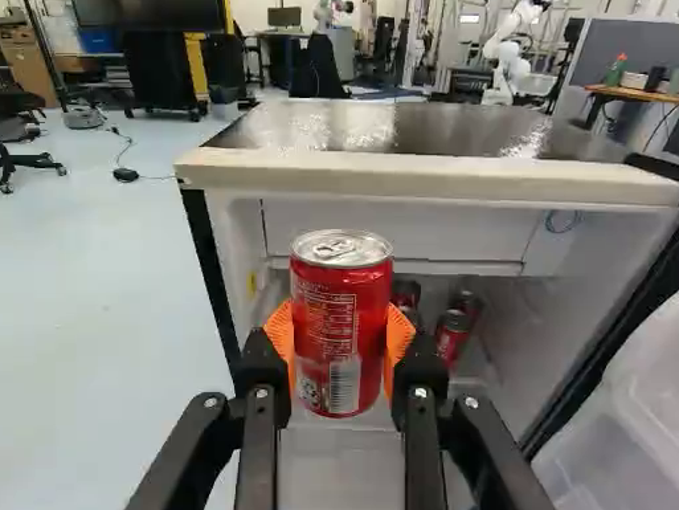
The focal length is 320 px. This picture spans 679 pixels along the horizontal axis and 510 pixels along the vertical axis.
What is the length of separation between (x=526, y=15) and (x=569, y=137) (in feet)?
7.62

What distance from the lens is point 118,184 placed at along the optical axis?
2.33 meters

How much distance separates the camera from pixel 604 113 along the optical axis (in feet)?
8.50

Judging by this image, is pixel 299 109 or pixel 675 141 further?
pixel 675 141

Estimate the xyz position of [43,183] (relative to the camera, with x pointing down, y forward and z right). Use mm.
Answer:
(-514, 2285, -2139)

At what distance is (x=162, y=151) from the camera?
3.05 metres

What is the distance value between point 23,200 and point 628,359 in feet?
9.57

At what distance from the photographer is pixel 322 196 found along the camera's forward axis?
276 millimetres

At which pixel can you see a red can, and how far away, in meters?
(342, 323), 0.158 meters

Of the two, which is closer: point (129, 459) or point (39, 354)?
point (129, 459)

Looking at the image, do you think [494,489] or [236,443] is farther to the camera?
[236,443]

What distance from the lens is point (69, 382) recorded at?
0.95 metres

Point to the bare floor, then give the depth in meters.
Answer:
(53, 329), 1.124 meters

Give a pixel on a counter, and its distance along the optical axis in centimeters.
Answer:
(670, 100), 204.0 centimeters

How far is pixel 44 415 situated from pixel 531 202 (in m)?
1.24

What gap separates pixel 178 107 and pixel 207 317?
396.9 cm

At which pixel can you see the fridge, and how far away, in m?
(437,174), 0.262 m

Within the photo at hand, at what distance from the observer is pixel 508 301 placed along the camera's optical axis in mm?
530

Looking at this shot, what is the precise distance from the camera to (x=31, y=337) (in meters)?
1.09

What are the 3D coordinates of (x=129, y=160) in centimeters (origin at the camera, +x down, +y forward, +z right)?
(-81.2, 277.5, -182.7)

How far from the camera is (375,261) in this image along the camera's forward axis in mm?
155
